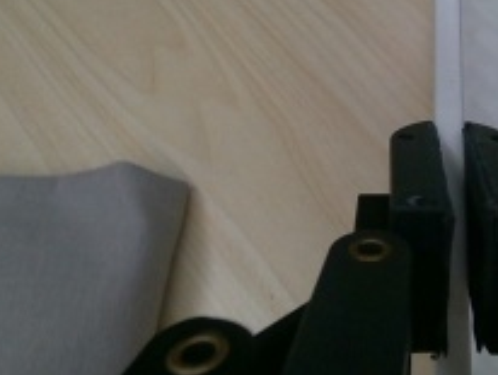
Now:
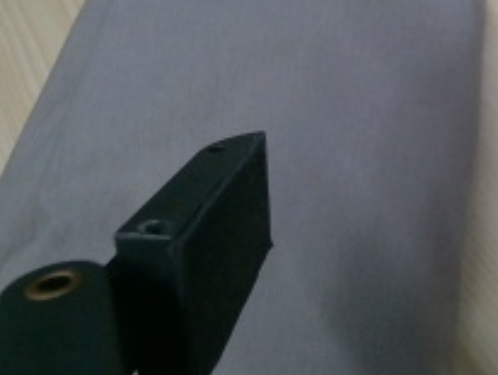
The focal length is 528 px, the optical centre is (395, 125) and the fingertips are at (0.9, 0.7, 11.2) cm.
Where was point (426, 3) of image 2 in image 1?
[92, 233]
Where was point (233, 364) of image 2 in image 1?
out of view
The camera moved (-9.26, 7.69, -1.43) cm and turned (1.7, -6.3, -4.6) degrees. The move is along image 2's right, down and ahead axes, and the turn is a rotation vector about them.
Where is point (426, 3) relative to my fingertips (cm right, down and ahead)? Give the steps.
Match in image 1: (92, 233)
Lens distortion: small
Without the rotation = (92, 233) rotated by (-1.7, 6.3, 4.6) degrees = (156, 222)
Parallax in x = 156 - 426 = -270 px
Pixels from centre = 156 - 395 = -239 px
Depth = (focal length * move right - pixels from centre * move ahead) / parallax = (528 * (-9.26) - (-239) * (-1.43)) / (-270) = (-4889.28 - 341.77) / (-270) = -5231.05 / (-270) = 19.4 cm
Right of the camera = (x - centre x) * depth / focal length = (426 - 395) * 19.4 / 528 = 1.1 cm
Down from the camera = (y - centre y) * depth / focal length = (3 - 125) * 19.4 / 528 = -4.5 cm
Offset = (right, down, depth) - fingertips = (1.1, -4.5, 19.4) - (0.9, 0.7, 11.2) = (0.2, -5.2, 8.2) cm
Between the fingers? no
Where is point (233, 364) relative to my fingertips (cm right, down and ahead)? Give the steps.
Match in image 1: out of view, so can't triangulate
Estimated depth ~ 14.6 cm
Right of the camera = (x - centre x) * depth / focal length = (233 - 395) * 14.6 / 528 = -4.5 cm
Down from the camera = (y - centre y) * depth / focal length = (364 - 125) * 14.6 / 528 = 6.6 cm
Offset = (right, down, depth) - fingertips = (-4.5, 6.6, 14.6) - (0.9, 0.7, 11.2) = (-5.4, 5.9, 3.4) cm
Between the fingers? no
